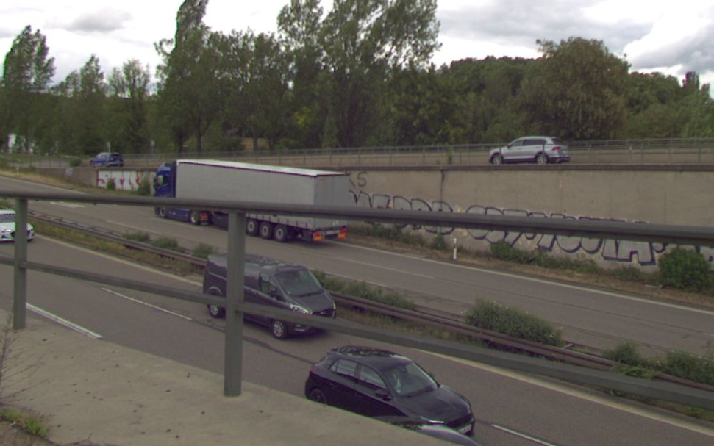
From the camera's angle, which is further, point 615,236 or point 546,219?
point 546,219

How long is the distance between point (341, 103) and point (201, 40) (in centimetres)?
1714

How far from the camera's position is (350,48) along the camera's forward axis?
62.0 meters

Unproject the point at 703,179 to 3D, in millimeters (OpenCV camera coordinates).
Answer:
(14996, -1856, 31733)

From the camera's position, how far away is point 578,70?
44.2 metres

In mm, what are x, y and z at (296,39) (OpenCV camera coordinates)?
(-5466, -16171, 65184)

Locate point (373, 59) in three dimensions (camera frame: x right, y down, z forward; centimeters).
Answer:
(143, -1408, 6402)

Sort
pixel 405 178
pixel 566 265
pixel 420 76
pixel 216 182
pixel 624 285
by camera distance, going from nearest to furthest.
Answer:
1. pixel 624 285
2. pixel 566 265
3. pixel 405 178
4. pixel 216 182
5. pixel 420 76

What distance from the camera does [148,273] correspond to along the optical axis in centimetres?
3253

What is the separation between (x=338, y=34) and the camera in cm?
6989

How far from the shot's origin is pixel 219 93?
62.5 meters

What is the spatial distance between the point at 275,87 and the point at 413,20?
1458cm

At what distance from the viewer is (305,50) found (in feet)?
201

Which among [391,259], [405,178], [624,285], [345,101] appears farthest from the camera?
[345,101]

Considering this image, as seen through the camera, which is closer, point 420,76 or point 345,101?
point 420,76

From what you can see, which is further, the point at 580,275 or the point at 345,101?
the point at 345,101

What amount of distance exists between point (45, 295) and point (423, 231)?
69.1 feet

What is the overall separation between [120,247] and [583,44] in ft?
99.9

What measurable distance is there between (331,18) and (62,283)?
3962 cm

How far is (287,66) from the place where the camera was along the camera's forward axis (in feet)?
206

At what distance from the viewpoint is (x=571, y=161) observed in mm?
38907

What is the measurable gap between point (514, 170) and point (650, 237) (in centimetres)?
748

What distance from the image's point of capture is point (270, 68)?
63.2m
